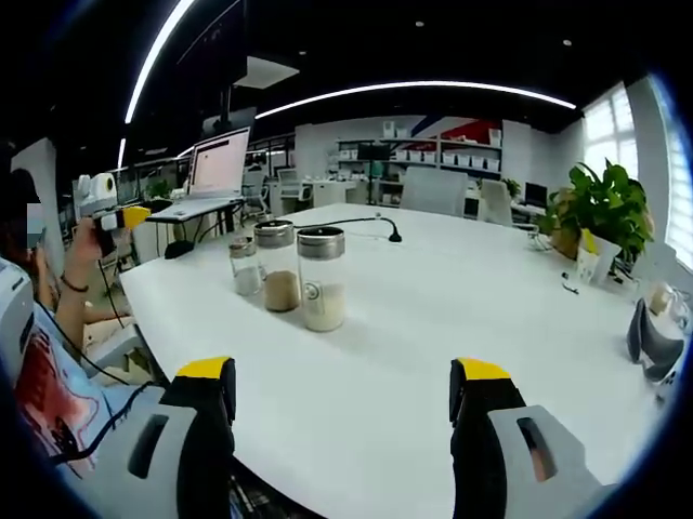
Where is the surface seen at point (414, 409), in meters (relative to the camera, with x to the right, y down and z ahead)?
(0.065, 0.140, 0.170)

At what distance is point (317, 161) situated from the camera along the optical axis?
5.768 metres

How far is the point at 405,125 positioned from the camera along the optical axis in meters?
4.676

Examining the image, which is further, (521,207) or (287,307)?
(521,207)

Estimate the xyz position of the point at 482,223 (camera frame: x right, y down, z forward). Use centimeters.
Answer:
(67.6, -17.0, 96.1)

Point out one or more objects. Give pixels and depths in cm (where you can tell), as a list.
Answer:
- white bench [454,313]: 31.2 cm
- smaller jar [247,266]: 34.9 cm
- laptop [217,168]: 70.0 cm
- seasoning bottle [322,278]: 25.6 cm
- black cable [395,237]
- potted plant [598,216]

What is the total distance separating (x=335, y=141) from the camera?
5432 millimetres

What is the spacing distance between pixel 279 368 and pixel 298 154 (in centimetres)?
660.5

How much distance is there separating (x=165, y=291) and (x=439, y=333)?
0.492 meters

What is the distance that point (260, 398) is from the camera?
0.179 metres

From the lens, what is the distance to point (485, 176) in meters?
3.978

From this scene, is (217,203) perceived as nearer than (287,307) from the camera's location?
No

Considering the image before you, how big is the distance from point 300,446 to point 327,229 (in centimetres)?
23.0

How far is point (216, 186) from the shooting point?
0.709 meters

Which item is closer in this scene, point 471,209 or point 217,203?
point 217,203

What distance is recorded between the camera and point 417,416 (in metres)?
0.161

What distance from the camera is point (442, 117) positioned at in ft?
13.745

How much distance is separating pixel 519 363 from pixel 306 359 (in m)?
0.260
